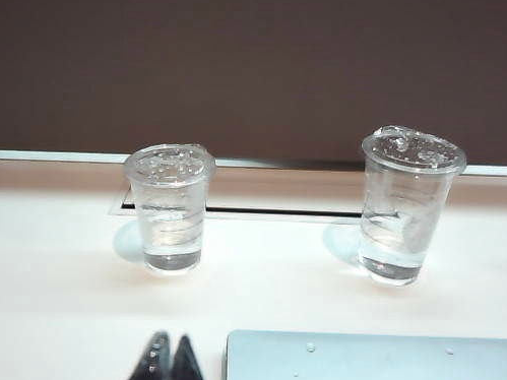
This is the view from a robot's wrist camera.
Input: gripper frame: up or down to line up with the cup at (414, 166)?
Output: down
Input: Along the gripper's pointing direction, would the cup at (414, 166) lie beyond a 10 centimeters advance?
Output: yes
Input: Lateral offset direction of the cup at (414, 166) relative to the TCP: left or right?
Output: right
